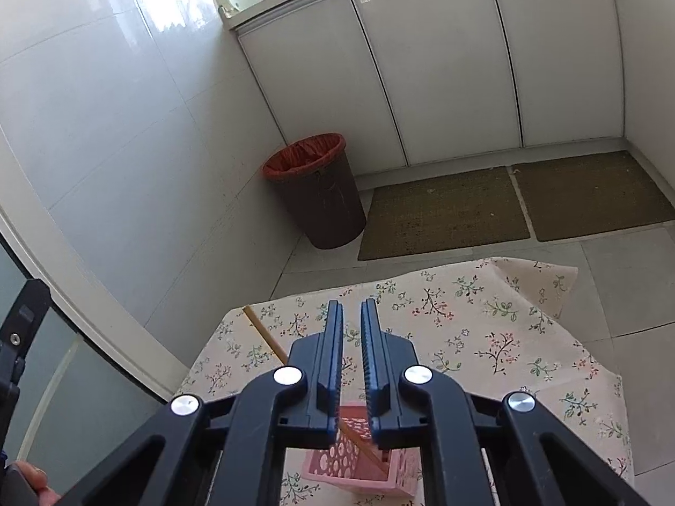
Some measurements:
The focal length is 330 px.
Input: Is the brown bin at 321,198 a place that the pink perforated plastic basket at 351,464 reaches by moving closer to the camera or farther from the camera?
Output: Farther.
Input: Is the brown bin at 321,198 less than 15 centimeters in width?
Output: No.
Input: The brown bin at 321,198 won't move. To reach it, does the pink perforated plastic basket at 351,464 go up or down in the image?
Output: Up.
